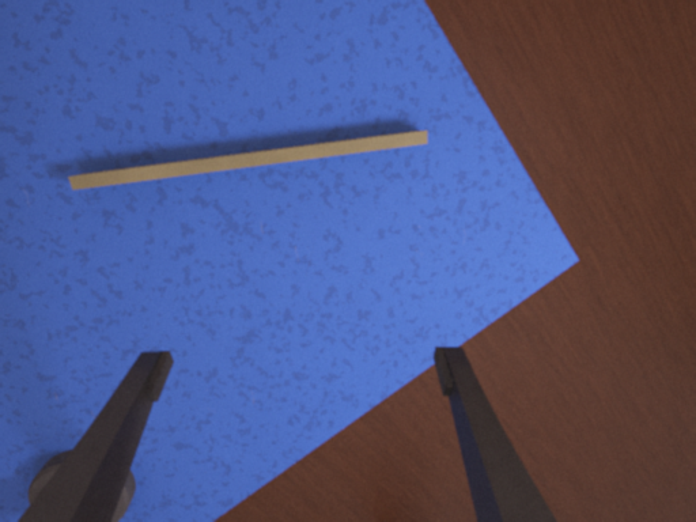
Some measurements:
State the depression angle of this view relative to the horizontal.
approximately 70 degrees
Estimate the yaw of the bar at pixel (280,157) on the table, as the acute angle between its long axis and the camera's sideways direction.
approximately 7 degrees
